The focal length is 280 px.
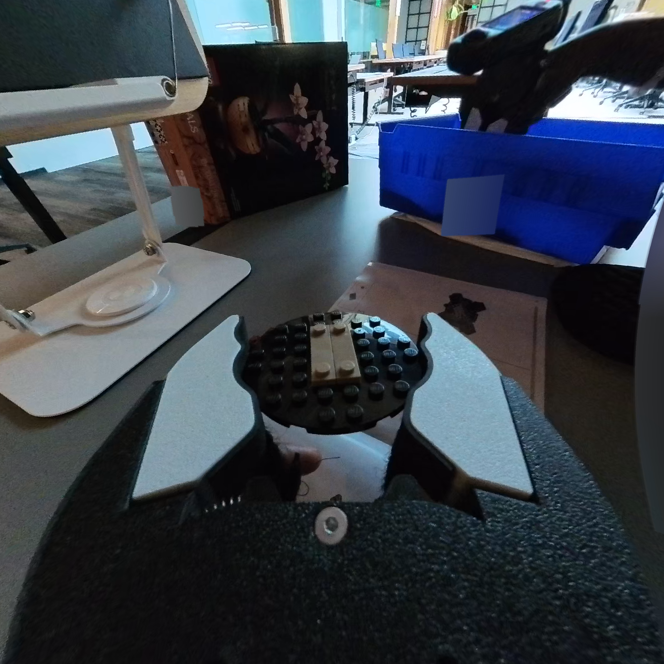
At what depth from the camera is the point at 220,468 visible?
6.3 centimetres

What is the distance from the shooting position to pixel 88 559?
49mm

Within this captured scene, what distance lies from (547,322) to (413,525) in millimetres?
262

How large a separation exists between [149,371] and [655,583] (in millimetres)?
312

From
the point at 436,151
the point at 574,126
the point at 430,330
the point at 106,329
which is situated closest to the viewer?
the point at 430,330

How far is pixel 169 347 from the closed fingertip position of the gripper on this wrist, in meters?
0.17

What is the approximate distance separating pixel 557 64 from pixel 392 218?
22.8 cm

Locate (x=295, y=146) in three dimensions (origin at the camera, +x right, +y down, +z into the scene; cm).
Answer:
(-5.7, -28.7, 43.2)

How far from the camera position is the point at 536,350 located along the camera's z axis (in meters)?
0.22

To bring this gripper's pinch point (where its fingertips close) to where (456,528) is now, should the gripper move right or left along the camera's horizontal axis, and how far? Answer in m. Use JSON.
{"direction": "right", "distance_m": 0.022}

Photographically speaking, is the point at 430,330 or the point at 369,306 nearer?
the point at 430,330

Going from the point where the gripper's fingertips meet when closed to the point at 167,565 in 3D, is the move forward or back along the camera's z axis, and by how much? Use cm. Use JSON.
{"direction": "back", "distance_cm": 9.9}

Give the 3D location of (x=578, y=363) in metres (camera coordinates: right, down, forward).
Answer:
(0.184, 0.023, 0.208)

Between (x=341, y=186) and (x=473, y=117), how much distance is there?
0.23m

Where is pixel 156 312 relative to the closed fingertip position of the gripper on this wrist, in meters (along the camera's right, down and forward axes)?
(-0.170, -0.010, 0.125)

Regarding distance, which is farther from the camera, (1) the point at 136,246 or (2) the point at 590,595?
(1) the point at 136,246

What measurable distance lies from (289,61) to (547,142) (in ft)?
1.09

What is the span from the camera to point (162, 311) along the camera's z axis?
270 mm

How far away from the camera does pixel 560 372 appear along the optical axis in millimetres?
203

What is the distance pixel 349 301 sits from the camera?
275mm

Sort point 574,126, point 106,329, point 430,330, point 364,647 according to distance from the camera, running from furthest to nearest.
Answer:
point 574,126
point 106,329
point 430,330
point 364,647

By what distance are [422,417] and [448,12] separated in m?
7.65

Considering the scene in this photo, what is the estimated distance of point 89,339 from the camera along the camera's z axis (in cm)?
24.6

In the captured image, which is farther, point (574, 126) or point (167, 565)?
point (574, 126)

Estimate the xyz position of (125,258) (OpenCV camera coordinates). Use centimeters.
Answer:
(-25.8, -9.1, 34.7)

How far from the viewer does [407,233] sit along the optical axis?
0.37 m

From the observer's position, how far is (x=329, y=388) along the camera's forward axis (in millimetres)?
94
